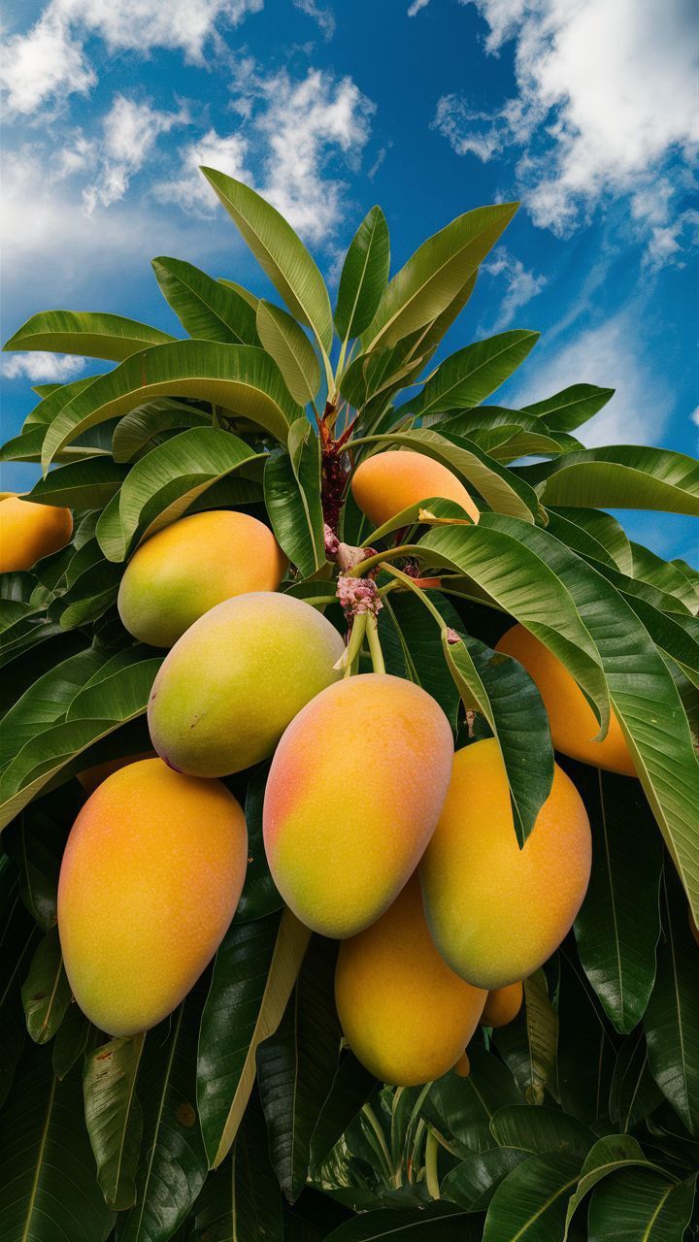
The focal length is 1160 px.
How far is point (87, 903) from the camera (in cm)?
49.3
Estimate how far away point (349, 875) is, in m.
0.446
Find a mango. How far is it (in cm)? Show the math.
Position in the image: (149, 891)
Edges: (109, 1032), (178, 774)
Span in the image = √((178 − 109)² + (1032 − 774)²) = 267 px
Actual span ≈ 11.5 cm
Distance from the camera = focal length × actual span / span in the image = 1160 × 11.5 / 267 = 50.0 cm
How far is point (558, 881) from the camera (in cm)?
48.6
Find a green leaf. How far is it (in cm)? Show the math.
Position in the image: (619, 897)
Edges: (617, 777), (624, 1031)
Span in the image = √((624 − 617)² + (1031 − 777)²) = 254 px
Actual span ≈ 13.1 cm
Distance from the camera = focal length × actual span / span in the image = 1160 × 13.1 / 254 = 59.8 cm
